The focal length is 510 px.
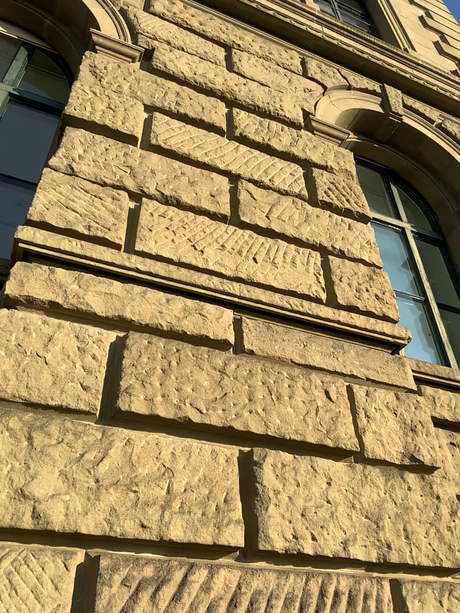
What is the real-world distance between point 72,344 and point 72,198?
939 mm

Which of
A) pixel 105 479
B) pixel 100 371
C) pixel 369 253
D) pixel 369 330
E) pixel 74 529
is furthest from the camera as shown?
pixel 369 253

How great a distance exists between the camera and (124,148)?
11.1 ft

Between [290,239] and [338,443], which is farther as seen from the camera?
[290,239]

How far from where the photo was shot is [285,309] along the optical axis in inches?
120

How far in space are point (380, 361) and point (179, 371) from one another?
1.37m

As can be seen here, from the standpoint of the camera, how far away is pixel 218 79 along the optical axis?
448cm

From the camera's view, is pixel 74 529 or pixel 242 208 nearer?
pixel 74 529

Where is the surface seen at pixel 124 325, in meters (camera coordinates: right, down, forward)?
(-0.52, 0.13, 2.53)

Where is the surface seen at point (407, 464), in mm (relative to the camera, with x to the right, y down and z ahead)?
(943, 869, 2701)

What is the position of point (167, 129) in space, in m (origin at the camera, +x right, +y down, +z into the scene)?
(-0.44, -1.24, 3.69)

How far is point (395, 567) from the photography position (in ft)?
7.66

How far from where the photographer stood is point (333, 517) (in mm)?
2293

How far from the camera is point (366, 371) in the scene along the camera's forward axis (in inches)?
119

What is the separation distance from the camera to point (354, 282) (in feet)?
11.2

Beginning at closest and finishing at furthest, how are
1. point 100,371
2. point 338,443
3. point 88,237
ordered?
point 100,371 → point 338,443 → point 88,237

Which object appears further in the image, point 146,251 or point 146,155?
point 146,155

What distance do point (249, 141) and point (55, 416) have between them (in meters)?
2.76

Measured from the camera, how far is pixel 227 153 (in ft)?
12.6

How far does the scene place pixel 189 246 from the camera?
305 cm

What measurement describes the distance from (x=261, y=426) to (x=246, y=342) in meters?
0.53

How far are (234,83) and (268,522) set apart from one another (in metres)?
3.74

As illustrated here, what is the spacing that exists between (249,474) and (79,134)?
7.74 ft
